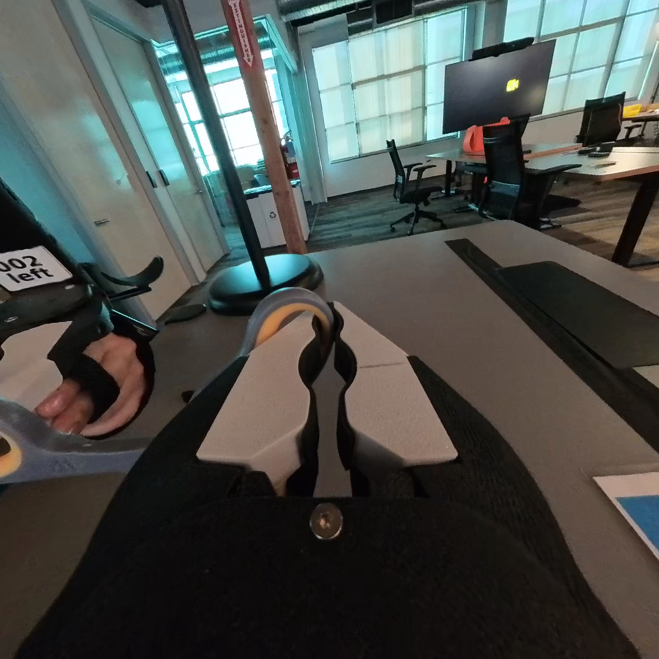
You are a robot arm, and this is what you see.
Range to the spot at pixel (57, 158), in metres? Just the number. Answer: 1.904
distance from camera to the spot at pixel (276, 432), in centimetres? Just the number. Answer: 7.0
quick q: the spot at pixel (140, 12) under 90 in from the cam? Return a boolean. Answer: false
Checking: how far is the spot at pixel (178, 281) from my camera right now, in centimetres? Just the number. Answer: 304.6
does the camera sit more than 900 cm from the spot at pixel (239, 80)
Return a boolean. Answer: false
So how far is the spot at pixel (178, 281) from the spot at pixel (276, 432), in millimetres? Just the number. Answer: 3447
